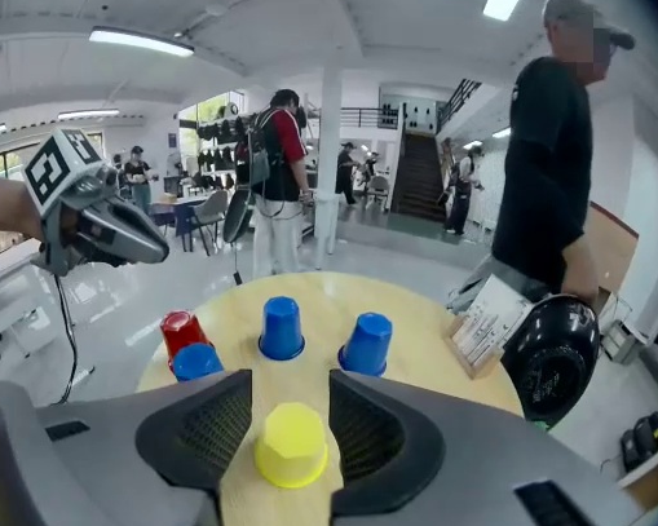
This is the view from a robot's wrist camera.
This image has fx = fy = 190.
Depth estimate for the surface at (436, 250), please. No need to be exact.

2.8 metres

Of the surface at (234, 354) and the surface at (206, 221), which has the smaller depth?

the surface at (234, 354)

the depth at the surface at (146, 190)? No need to be exact.

2.3 metres

Checking: how far is the surface at (232, 123) from the surface at (206, 221)? No need to be exact.

1.6 metres

